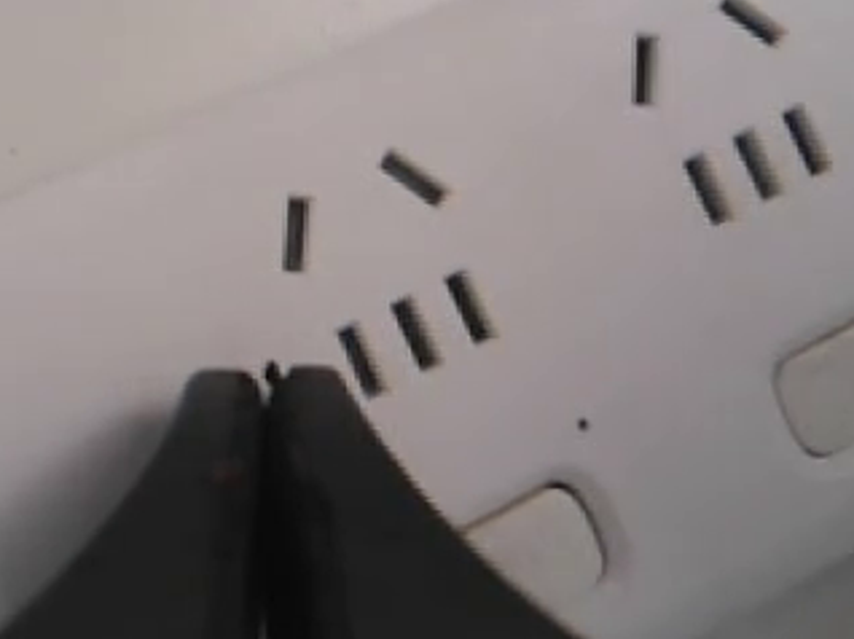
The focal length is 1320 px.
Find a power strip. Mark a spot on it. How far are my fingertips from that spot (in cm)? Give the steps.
Where the fingertips would meet: at (266, 523), depth ~ 12.0 cm
Power strip: at (578, 216), depth ~ 13.9 cm
Ahead = object depth - fingertip depth = 13.9 - 12.0 = 1.9 cm
Right of the fingertips ~ 3.3 cm
Down from the fingertips ~ -2.7 cm
Total distance = sqrt(ahead**2 + right**2 + down**2) = sqrt(1.9**2 + 3.3**2 + (-2.7)**2) = 4.7 cm
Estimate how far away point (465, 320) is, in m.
0.14
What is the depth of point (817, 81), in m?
0.14
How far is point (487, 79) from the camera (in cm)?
14.0
